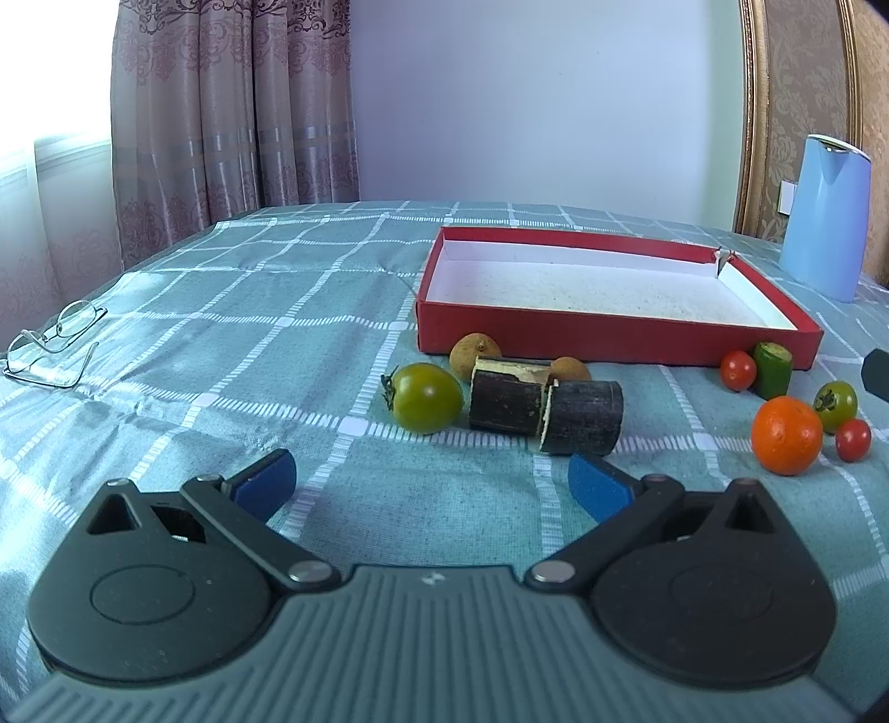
Which one is deeper in the image, the red box or the orange?
The red box.
What's the spatial distance between the orange seen at column 779, row 425 and the red box seen at column 590, row 297? A rough figure will do. Say it as you would aloud.
Eight inches.
